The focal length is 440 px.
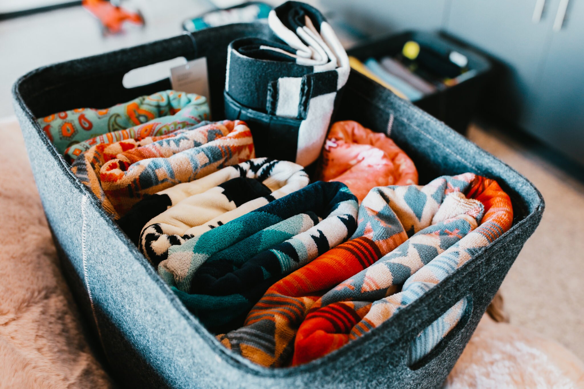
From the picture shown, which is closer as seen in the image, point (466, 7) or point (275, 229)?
point (275, 229)

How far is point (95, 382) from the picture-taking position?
1.82 ft

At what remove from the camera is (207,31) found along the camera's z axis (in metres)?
0.79

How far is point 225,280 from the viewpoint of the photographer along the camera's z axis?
43 cm

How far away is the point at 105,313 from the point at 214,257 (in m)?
0.17

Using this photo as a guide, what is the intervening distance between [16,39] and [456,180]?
84.4 inches

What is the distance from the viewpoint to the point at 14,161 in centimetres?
78

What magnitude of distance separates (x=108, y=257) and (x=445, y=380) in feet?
1.62

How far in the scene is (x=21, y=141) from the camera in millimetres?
856

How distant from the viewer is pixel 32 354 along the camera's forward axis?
1.62 feet

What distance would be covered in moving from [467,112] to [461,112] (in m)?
0.03

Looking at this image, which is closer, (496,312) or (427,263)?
(427,263)

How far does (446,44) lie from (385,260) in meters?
1.28

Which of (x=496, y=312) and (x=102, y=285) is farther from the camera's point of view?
(x=496, y=312)

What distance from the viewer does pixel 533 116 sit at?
58.7 inches

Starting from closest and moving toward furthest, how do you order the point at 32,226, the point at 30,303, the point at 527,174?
the point at 30,303
the point at 32,226
the point at 527,174

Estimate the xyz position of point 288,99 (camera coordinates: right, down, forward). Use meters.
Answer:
(-0.01, -0.14, 0.64)

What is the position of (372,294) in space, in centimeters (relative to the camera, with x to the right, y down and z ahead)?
(8, 10, 45)

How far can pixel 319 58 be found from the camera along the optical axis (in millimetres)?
675

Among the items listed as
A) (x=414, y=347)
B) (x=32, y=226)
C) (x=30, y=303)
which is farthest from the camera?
(x=32, y=226)

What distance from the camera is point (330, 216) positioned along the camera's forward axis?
0.52m

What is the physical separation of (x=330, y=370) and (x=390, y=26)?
1.85 metres

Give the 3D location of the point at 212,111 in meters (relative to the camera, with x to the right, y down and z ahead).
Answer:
(-0.16, -0.17, 0.89)
